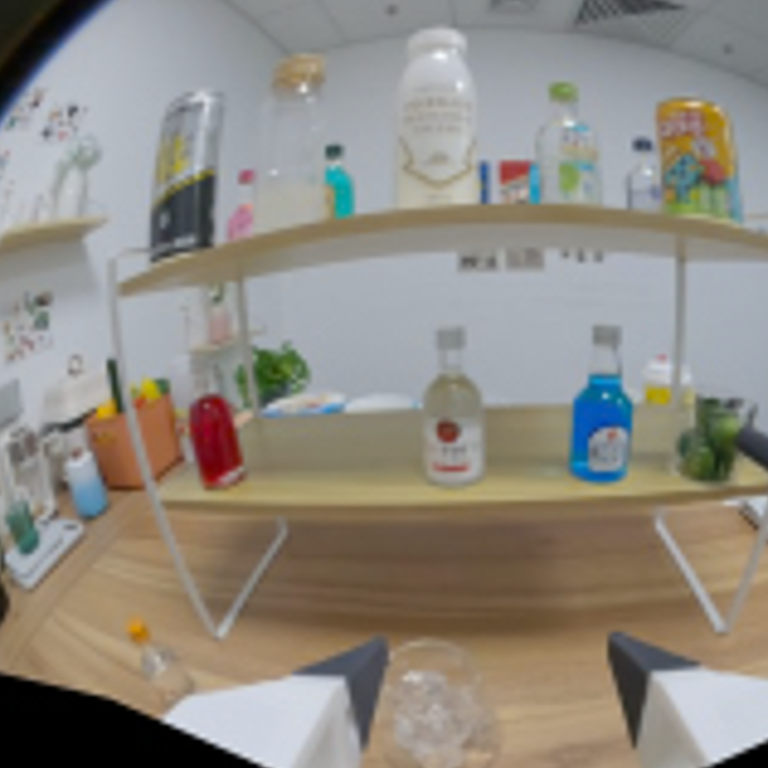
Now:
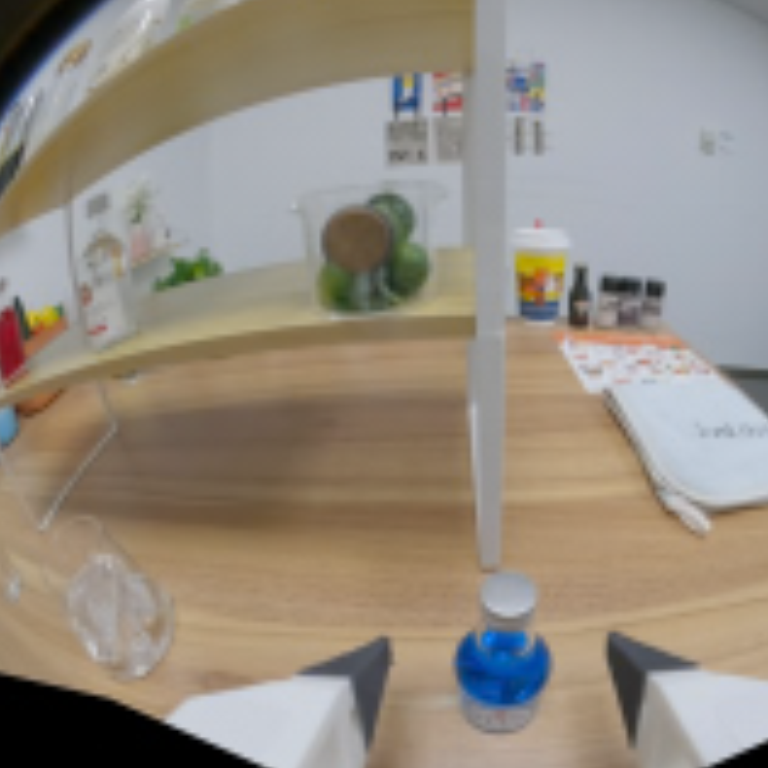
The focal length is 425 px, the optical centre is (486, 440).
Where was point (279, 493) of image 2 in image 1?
[541, 601]
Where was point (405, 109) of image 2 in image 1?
hidden
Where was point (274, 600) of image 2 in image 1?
[588, 682]
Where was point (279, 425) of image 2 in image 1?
[498, 542]
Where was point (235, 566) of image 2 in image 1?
[537, 663]
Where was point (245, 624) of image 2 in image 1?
[573, 704]
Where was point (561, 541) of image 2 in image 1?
[754, 612]
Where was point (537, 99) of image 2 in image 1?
hidden
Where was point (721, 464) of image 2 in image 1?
out of view
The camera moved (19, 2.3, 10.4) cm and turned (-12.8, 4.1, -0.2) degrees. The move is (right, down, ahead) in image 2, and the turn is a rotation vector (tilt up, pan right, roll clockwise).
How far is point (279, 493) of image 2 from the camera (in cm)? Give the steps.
Match in image 1: (541, 601)
Lens distortion: too large to triangulate
Depth ≈ 31.2 cm
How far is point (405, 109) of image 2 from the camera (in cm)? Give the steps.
Match in image 1: hidden, so can't triangulate
Depth ≈ 142.9 cm
